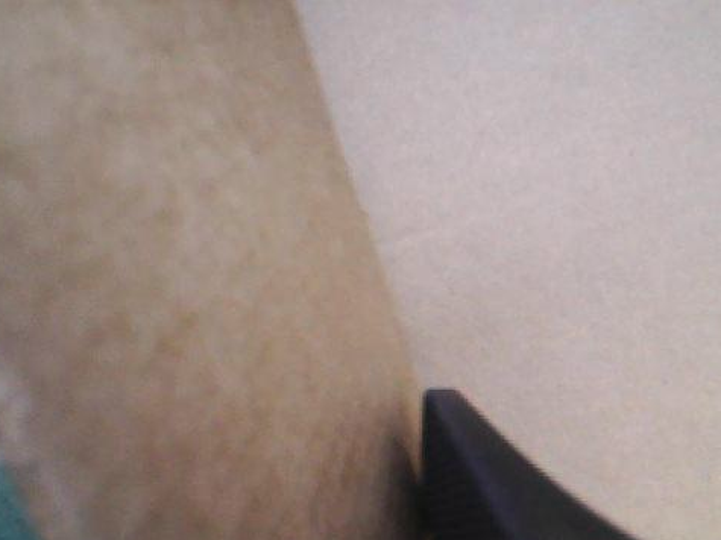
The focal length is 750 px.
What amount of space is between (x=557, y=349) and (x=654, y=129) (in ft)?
0.158

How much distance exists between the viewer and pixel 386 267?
15.4 cm

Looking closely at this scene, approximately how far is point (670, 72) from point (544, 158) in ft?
0.092

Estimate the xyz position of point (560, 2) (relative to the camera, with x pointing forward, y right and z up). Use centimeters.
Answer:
(14.3, 3.7, 5.0)

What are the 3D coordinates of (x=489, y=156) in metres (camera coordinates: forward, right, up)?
(0.150, 0.025, 0.022)

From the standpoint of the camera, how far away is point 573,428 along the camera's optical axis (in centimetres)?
16.6

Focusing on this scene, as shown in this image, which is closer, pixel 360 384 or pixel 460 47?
pixel 360 384

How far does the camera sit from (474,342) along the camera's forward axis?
0.159 m

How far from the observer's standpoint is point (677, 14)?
0.145 m

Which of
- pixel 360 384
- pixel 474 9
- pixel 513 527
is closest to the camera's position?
pixel 513 527

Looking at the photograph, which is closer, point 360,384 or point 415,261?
point 360,384

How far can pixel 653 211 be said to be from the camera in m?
0.155

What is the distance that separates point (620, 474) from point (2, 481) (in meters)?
0.132

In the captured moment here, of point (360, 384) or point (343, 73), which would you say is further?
point (343, 73)

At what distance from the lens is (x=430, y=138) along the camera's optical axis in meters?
0.148

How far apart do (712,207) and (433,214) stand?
0.056 m

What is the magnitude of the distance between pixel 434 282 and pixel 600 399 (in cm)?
4.4

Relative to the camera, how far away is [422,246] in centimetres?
15.3

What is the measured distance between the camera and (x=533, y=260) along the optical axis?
0.512 ft

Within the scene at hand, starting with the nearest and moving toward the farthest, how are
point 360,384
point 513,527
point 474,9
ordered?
point 513,527, point 360,384, point 474,9

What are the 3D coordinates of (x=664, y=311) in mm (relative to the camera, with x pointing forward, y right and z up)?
(161, 62, -9)

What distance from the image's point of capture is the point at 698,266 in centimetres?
15.9
